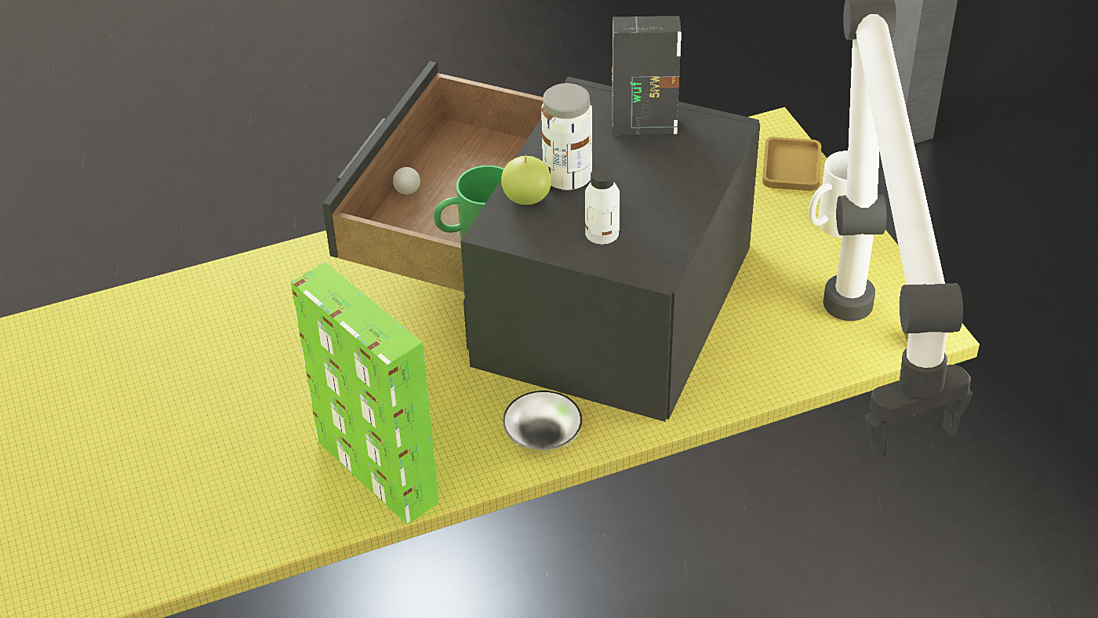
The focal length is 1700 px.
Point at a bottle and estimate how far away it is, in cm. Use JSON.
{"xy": [601, 207], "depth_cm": 217.5}
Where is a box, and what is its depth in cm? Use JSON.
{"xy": [645, 74], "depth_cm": 230.8}
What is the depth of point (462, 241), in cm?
222.8
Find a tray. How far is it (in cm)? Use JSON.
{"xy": [792, 164], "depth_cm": 269.6}
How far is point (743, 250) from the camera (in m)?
2.52
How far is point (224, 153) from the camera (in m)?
3.92
